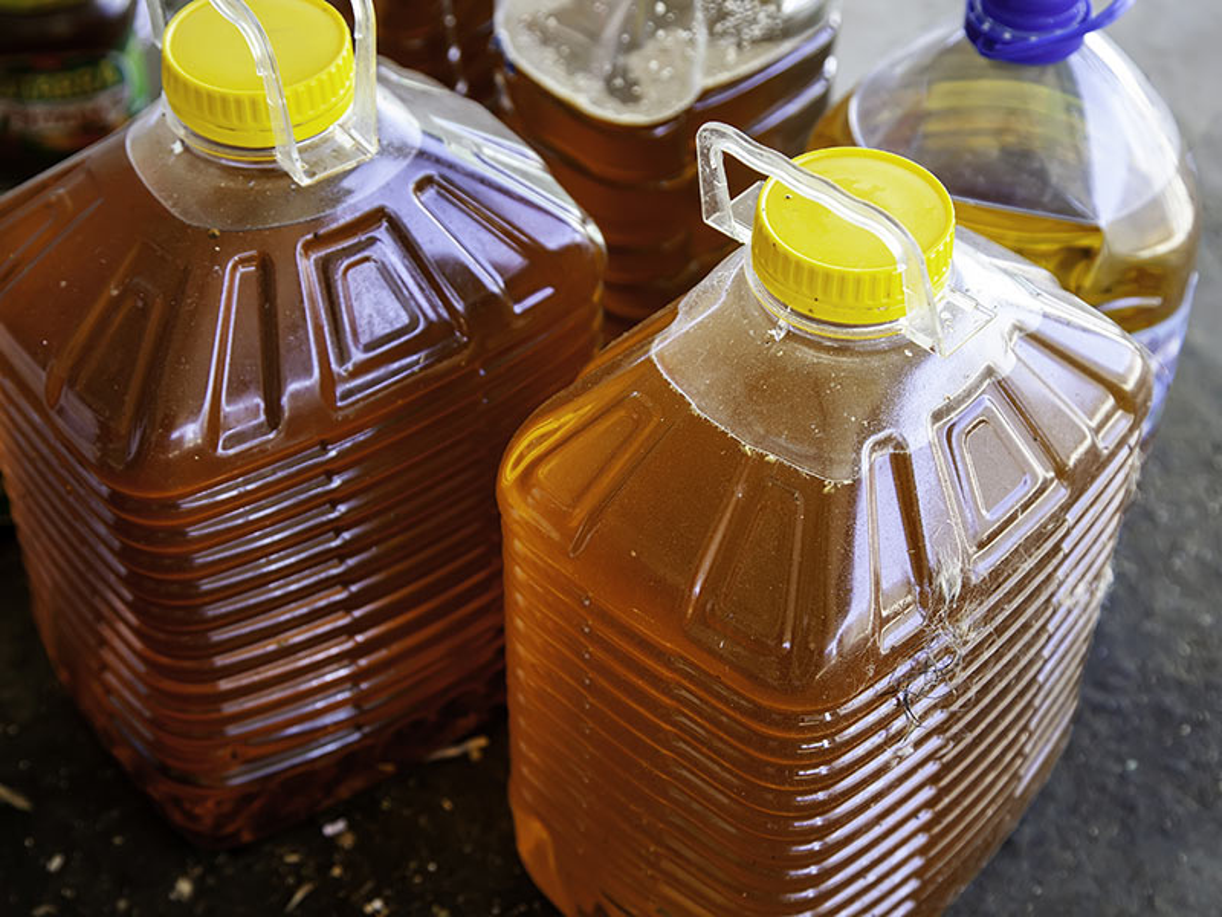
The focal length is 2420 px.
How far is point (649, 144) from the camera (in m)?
0.79
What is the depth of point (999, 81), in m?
0.74
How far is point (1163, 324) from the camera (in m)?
0.78
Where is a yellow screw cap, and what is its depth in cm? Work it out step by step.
Location: (843, 248)
Edges: (756, 274), (949, 199)
Size in pixels = sqrt((949 - 756)^2 + (274 - 199)^2) = 207 px
True size: about 5.2 cm
Depth = focal length * true size / size in pixels = 2420 * 5.2 / 207 = 60.8 cm
